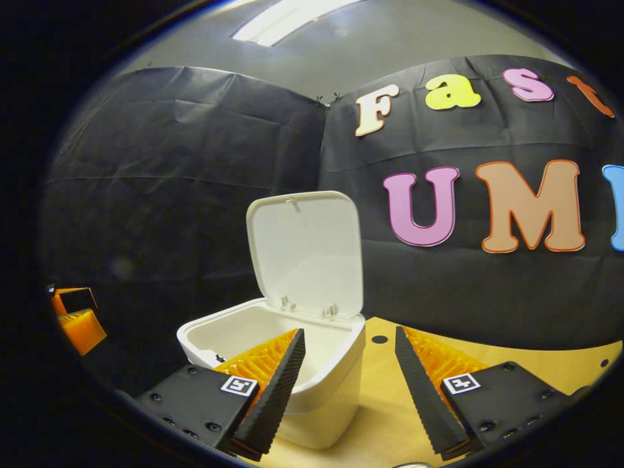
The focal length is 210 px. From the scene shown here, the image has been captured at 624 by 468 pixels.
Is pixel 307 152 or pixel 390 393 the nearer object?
pixel 390 393

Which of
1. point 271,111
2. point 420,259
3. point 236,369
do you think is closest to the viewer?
point 236,369

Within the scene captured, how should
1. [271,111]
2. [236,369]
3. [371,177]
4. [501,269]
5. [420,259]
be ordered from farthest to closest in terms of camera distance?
[271,111]
[371,177]
[420,259]
[501,269]
[236,369]

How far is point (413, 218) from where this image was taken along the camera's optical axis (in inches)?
27.49

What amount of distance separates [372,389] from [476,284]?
465 mm

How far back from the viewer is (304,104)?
115.7cm

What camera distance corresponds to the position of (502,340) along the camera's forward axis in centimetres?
37.2

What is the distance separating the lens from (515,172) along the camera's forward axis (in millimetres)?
392

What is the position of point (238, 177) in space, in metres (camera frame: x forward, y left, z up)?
(1.064, 0.393, 0.343)

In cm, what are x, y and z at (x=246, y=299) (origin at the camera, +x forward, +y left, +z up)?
(107.1, 36.2, -38.5)

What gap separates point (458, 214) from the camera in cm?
56.6

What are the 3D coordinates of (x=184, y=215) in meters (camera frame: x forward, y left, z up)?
(0.998, 0.683, 0.128)

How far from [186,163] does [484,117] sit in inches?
53.29

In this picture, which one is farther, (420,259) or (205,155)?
(205,155)

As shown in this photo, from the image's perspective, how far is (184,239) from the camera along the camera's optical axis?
99.4cm

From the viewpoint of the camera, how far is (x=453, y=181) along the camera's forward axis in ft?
1.89

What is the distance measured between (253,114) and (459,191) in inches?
45.10

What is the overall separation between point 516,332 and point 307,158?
4.312 ft

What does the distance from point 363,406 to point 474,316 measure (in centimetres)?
47.2

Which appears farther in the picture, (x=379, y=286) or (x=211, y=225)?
(x=211, y=225)

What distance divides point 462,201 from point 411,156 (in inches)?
10.81

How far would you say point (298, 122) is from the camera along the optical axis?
113.9cm

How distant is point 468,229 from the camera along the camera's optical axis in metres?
0.54
